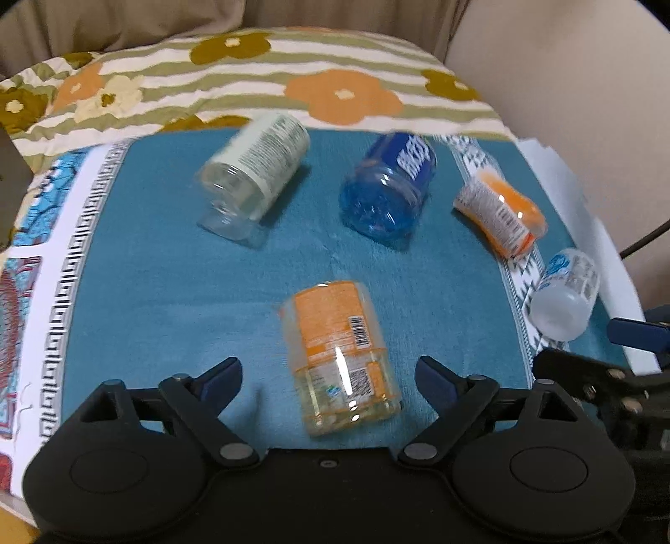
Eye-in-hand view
Q1. Which object has the greater depth, the spot at x=152, y=342 or the spot at x=571, y=446?
A1. The spot at x=152, y=342.

Q2. Could you check which is nearer to the camera, the spot at x=270, y=160 or the spot at x=561, y=242?
A2. The spot at x=270, y=160.

Q3. The spot at x=131, y=378 is how far from the camera?
A3. 18.9 cm.

Q4. distance camera the spot at x=265, y=55
A4. 71.2 cm.

Q5. Give me the depth of the spot at x=115, y=208.
A5. 24.8 cm.

